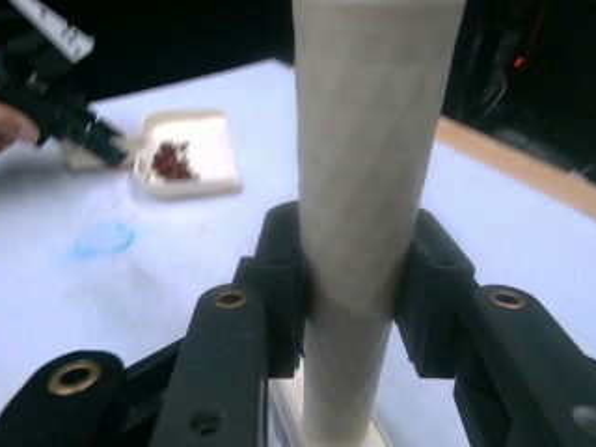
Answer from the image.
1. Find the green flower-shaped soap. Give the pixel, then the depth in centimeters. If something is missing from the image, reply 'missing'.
missing
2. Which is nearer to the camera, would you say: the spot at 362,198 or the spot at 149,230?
the spot at 362,198
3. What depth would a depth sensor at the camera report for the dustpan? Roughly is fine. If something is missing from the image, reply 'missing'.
about 47 cm
